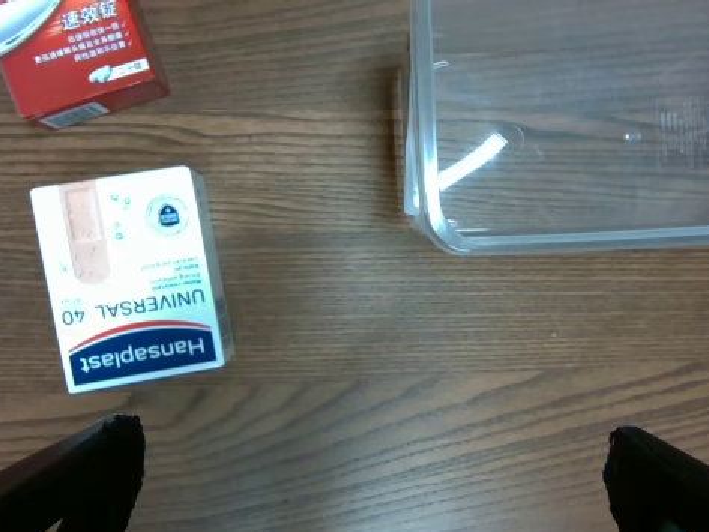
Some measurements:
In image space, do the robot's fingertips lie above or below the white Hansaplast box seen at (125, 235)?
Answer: In the image, the robot's fingertips are below the white Hansaplast box seen at (125, 235).
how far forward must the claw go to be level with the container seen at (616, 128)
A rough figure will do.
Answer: 25 cm more.
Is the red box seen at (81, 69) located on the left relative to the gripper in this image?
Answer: yes
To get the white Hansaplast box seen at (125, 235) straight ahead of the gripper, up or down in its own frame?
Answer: You'd move down.
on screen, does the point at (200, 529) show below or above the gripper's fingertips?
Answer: In the frame, the point at (200, 529) is below the gripper's fingertips.
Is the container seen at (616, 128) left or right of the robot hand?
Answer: right
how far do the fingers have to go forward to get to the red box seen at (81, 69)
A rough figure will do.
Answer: About 20 cm along the axis.
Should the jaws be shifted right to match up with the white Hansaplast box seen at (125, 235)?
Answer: no
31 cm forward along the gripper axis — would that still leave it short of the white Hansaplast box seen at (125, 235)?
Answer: no
